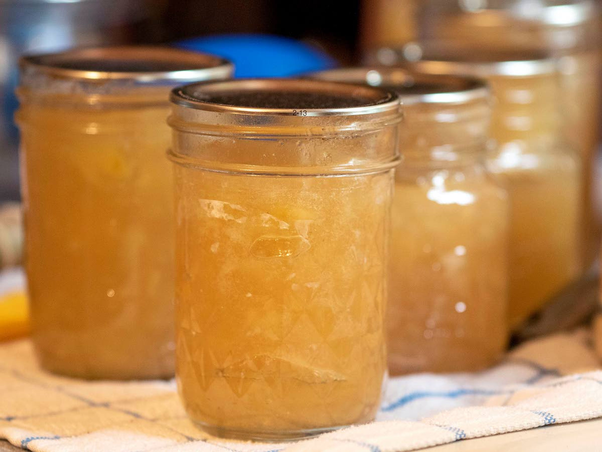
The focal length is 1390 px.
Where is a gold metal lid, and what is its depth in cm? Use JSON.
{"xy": [285, 99], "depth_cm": 42.0}
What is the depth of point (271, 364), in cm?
40.2
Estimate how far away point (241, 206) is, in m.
0.40
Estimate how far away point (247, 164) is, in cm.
39.5
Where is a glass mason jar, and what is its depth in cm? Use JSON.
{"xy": [282, 253], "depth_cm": 39.7}
